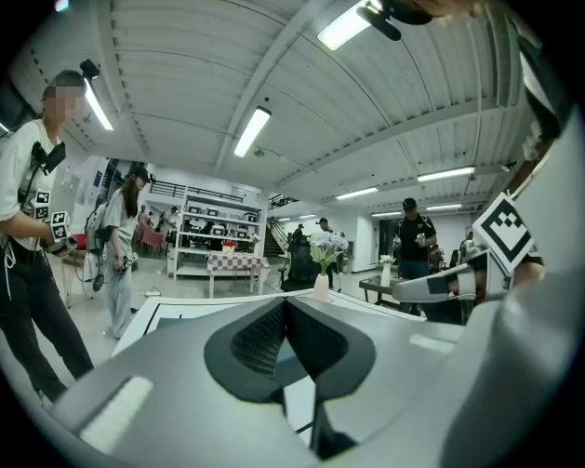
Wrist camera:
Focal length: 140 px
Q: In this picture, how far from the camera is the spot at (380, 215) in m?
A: 4.98
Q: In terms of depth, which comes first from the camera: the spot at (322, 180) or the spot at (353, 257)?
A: spot at (322, 180)
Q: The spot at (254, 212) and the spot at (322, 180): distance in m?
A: 2.19
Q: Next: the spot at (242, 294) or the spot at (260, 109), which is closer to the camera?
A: spot at (260, 109)
